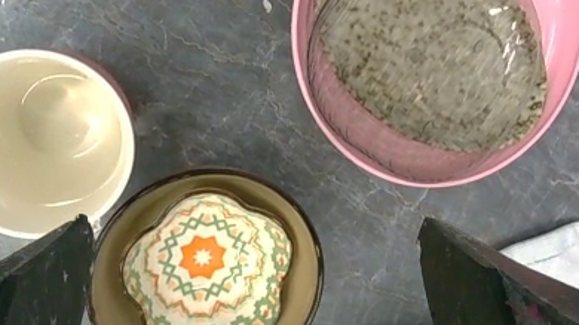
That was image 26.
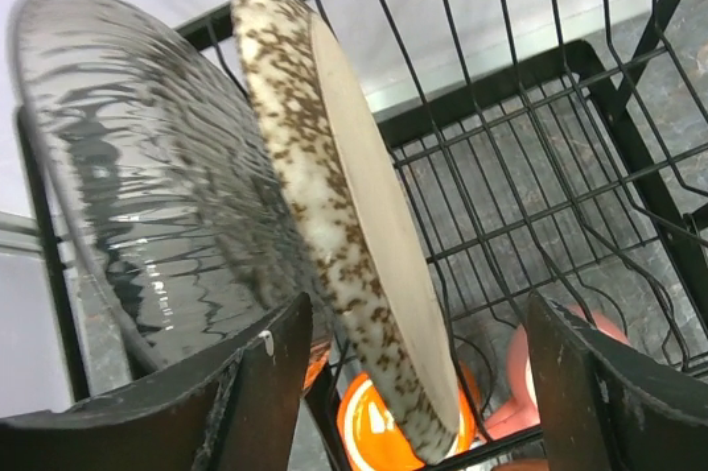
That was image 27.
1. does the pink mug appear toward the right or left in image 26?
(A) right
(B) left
B
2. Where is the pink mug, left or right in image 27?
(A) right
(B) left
A
